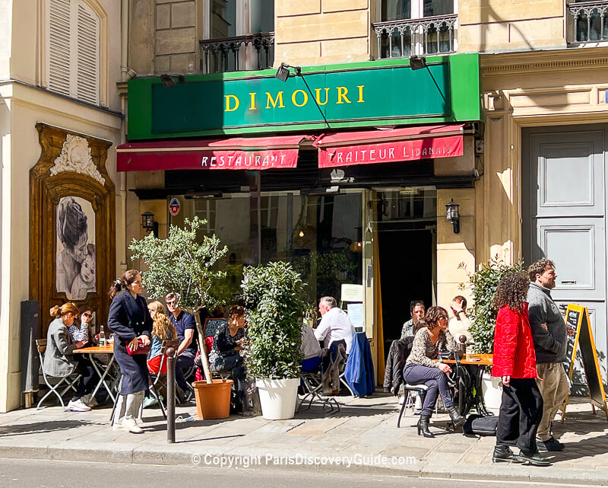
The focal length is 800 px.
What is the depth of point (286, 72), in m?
11.648
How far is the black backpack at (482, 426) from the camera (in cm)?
836.7
